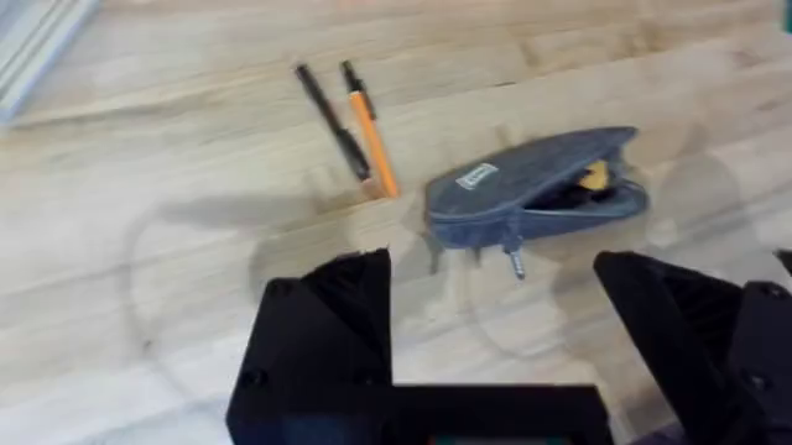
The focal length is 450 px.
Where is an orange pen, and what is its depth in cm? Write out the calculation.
Position in the image: (359, 97)
Opposite edges: (346, 60), (394, 196)
Size in pixels = sqrt((394 - 346)^2 + (196 - 60)^2) = 144 px
Physical size: about 14.7 cm
Distance = focal length * physical size / size in pixels = 450 * 14.7 / 144 = 45.9 cm
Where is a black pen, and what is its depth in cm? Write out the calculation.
Position in the image: (350, 148)
Opposite edges: (300, 64), (368, 180)
Size in pixels = sqrt((368 - 300)^2 + (180 - 64)^2) = 134 px
Physical size: about 13.2 cm
Distance = focal length * physical size / size in pixels = 450 * 13.2 / 134 = 44.3 cm
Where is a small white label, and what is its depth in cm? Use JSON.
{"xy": [468, 181], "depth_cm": 44.4}
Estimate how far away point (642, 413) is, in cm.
54.6
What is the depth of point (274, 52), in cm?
44.3
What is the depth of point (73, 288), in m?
0.388
